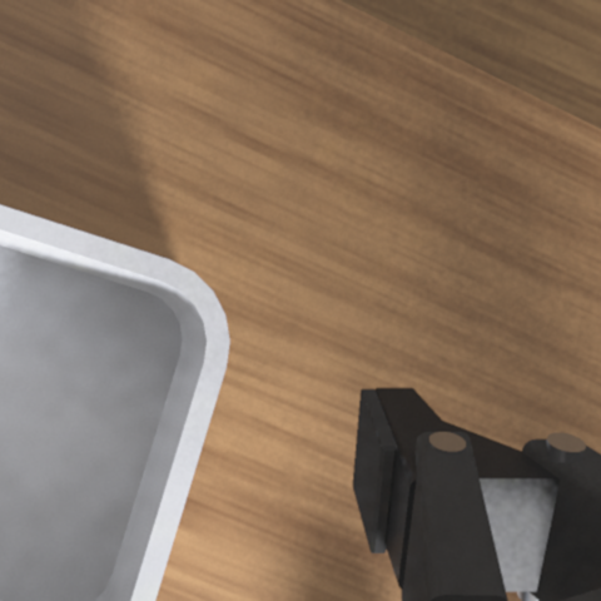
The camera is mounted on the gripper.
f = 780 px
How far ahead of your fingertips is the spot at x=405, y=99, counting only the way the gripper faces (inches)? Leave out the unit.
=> 6.5
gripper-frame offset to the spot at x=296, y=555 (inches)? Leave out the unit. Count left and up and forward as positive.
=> -2.2, -4.2, +3.8
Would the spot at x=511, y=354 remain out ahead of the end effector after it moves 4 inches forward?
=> Yes
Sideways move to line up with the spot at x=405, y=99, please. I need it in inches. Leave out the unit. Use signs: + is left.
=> -3.7
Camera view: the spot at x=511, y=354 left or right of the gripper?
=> right
